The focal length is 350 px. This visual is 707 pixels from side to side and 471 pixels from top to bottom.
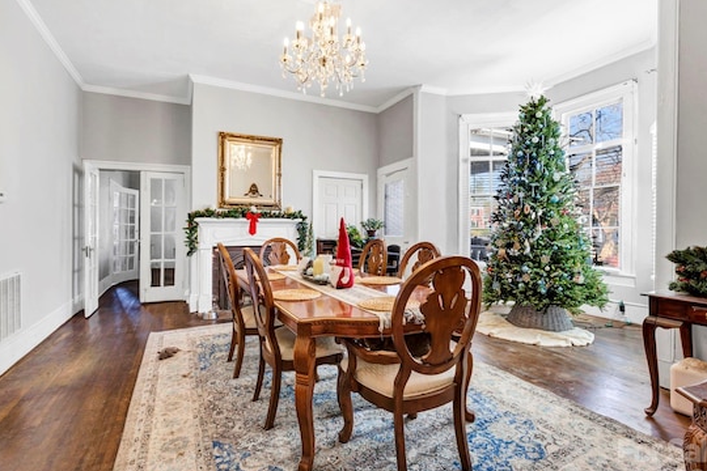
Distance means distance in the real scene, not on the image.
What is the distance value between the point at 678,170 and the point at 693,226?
38 centimetres

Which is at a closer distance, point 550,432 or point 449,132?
point 550,432

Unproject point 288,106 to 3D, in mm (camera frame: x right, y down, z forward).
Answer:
(-990, -1933, 5275)

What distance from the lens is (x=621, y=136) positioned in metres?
4.33

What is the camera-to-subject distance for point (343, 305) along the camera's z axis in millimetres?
1746

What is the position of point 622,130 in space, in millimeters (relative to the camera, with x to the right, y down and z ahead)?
(3104, -1222, 4310)

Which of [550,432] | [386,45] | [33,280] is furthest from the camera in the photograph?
[386,45]

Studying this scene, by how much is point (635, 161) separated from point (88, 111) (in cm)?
687

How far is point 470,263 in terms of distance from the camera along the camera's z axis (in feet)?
4.57

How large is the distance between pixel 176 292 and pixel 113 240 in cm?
227

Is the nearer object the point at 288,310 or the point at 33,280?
the point at 288,310

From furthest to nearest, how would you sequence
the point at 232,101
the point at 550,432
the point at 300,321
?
the point at 232,101 > the point at 550,432 > the point at 300,321

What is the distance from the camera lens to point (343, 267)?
221cm

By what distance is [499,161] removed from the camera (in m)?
5.24

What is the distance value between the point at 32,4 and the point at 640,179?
6298mm

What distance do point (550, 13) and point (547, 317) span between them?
9.75 ft

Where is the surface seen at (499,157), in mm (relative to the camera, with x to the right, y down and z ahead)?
(2074, -1116, 5223)

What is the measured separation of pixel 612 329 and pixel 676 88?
2560mm

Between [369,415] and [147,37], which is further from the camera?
[147,37]

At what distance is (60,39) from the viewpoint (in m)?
3.54

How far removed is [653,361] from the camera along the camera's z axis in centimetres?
217

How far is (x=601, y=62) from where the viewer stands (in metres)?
4.38

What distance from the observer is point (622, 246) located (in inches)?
170
